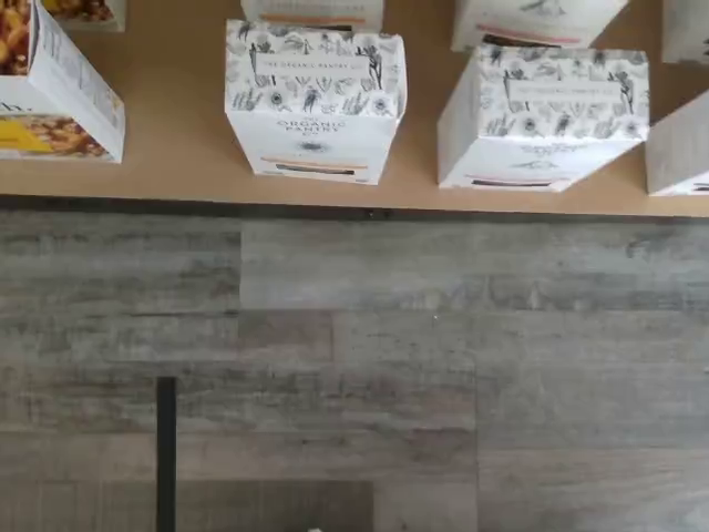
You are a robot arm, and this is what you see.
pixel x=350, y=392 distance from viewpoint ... 68.8 cm
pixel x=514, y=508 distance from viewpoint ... 68.2 cm
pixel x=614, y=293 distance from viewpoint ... 71.1 cm
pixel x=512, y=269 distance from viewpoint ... 70.9 cm
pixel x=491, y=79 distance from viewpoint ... 46.5 cm
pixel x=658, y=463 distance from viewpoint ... 69.4 cm
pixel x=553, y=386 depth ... 69.7 cm
